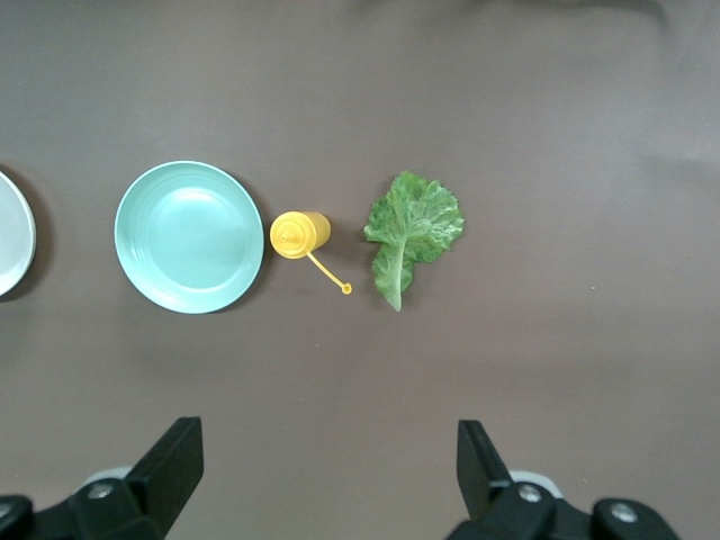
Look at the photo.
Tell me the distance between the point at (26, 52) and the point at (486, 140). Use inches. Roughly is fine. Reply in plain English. They're about 24 inches apart.
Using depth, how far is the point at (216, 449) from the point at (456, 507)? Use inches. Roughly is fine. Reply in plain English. About 14 inches, straight-line.
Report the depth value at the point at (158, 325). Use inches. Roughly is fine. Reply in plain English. I'd say 24 inches.
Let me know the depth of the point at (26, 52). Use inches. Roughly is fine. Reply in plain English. Approximately 22 inches.
